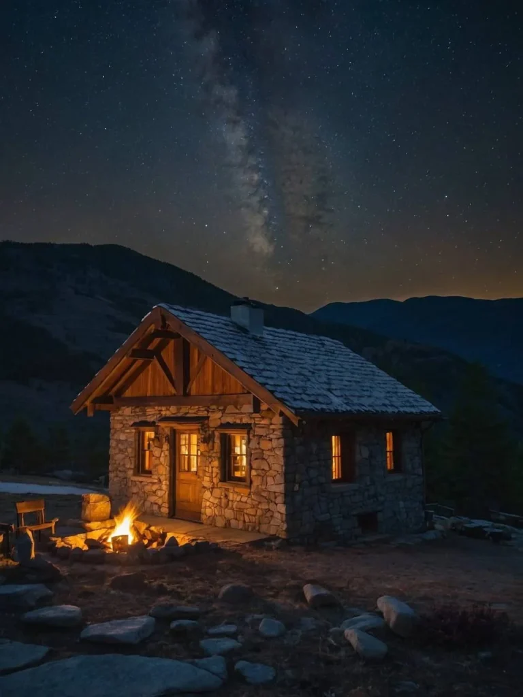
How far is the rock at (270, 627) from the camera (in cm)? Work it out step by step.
Endpoints: (258, 627), (285, 627)
True size ≈ 29.8 cm
Apparent size = 285 - 258 = 27 px
Focal length ≈ 570 px
Distance = focal length * true size / apparent size = 570 * 29.8 / 27 = 629.1 cm
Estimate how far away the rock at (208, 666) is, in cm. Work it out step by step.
Endpoints: (190, 660), (226, 677)
True size ≈ 36.4 cm
Apparent size = sqrt((226 - 190)^2 + (677 - 660)^2) = 40 px
Distance = focal length * true size / apparent size = 570 * 36.4 / 40 = 518.7 cm
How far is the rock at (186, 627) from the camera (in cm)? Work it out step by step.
Endpoints: (169, 626), (199, 625)
True size ≈ 32.1 cm
Apparent size = sqrt((199 - 169)^2 + (626 - 625)^2) = 30 px
Distance = focal length * true size / apparent size = 570 * 32.1 / 30 = 609.9 cm
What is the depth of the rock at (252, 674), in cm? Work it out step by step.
Endpoints: (234, 668), (275, 676)
True size ≈ 37.8 cm
Apparent size = sqrt((275 - 234)^2 + (676 - 668)^2) = 42 px
Distance = focal length * true size / apparent size = 570 * 37.8 / 42 = 513.0 cm
